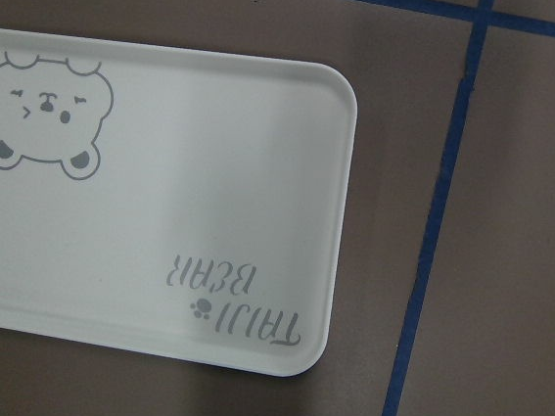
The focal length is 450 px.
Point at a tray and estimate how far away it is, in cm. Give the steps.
Position in the image: (174, 178)
Edge pixels: (148, 352), (181, 49)
Apparent size = √((181 - 148)² + (352 - 49)²) = 305 px
Physical size ≈ 22.5 cm
Distance = focal length × physical size / apparent size = 450 × 22.5 / 305 = 33.2 cm
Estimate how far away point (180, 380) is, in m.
0.339
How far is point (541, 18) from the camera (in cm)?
31.3
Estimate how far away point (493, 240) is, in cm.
31.9
